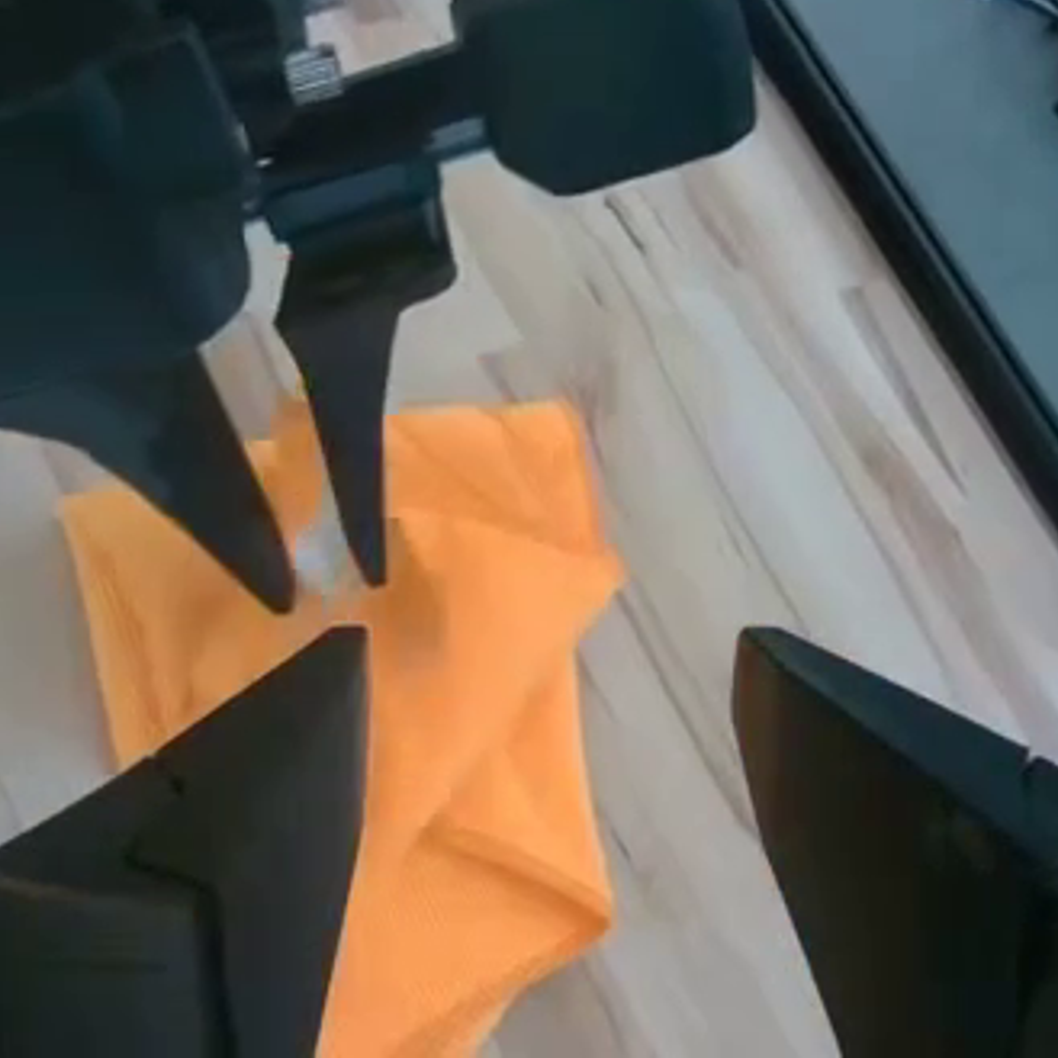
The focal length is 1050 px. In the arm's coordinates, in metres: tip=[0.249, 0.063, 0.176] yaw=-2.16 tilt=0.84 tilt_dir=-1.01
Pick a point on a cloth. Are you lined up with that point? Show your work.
Cloth: pixel (483, 898)
Going straight down, the gripper lands at: (183, 809)
Gap right in the image ≈ 0.089 m
Gap up in the image ≈ -0.021 m
Image right, in the arm's axes = (cos(yaw), sin(yaw)) = (cos(-2.16), sin(-2.16)) = (-0.556, -0.831)
Image up, in the arm's axes = (-sin(yaw), cos(yaw)) = (0.831, -0.556)
Move = gap right × image right + gap up × image up = 0.089 × (-0.556, -0.831) + (-0.021) × (0.831, -0.556) = (-0.067, -0.062) m
New position = tip + move = (0.249, 0.063) + (-0.067, -0.062) = (0.182, 0.001) m
Distance to move = √((-0.067)² + (-0.062)²) = 0.091 m
Lined up (within 0.02 m)? 0.091 ≥ 0.02, so no
